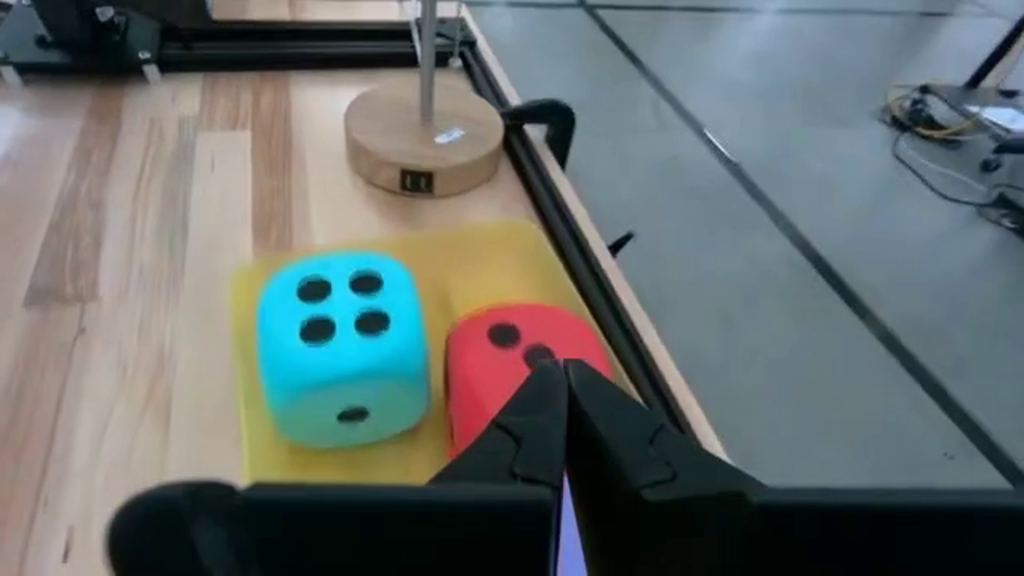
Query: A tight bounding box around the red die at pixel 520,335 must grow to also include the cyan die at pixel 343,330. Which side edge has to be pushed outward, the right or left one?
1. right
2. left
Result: 2
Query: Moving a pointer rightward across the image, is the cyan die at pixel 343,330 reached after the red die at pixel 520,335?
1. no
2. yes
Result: 1
